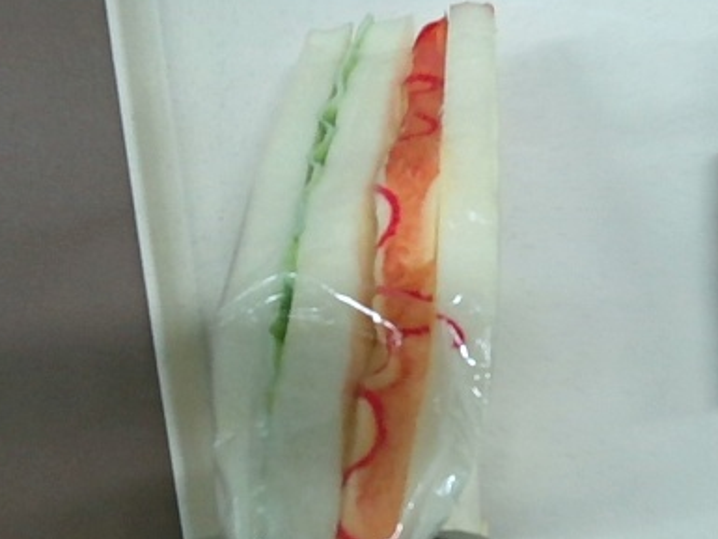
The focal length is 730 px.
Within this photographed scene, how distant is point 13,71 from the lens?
0.725 feet

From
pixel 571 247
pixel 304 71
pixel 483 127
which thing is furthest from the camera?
pixel 571 247

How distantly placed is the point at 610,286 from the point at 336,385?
0.120 m

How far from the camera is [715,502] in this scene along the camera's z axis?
0.707 ft

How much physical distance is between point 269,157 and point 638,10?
0.118 m

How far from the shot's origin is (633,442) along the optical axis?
0.216 metres

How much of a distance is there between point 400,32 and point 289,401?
0.294ft

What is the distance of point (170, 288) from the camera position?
0.222 meters

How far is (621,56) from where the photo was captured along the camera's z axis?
7.95 inches

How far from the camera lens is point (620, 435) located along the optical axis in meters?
0.216

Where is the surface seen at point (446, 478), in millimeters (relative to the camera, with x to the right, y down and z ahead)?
(15, 35, 119)

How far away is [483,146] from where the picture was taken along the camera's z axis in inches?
5.44

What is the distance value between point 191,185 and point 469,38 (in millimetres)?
99

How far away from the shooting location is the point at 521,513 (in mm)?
222

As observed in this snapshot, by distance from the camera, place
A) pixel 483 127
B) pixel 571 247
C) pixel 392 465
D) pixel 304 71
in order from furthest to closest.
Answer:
1. pixel 571 247
2. pixel 304 71
3. pixel 483 127
4. pixel 392 465

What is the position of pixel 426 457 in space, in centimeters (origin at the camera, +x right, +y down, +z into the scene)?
(1.1, 3.1, 11.8)

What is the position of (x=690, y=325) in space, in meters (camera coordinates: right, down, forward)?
(0.101, 0.017, 0.210)

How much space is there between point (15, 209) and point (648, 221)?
0.614 feet

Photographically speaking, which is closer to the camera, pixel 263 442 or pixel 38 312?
pixel 263 442

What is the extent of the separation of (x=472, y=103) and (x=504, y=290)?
82mm

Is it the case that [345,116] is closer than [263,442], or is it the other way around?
[263,442]

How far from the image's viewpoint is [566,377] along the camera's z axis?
21.5 cm

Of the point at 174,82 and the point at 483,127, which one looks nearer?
the point at 483,127
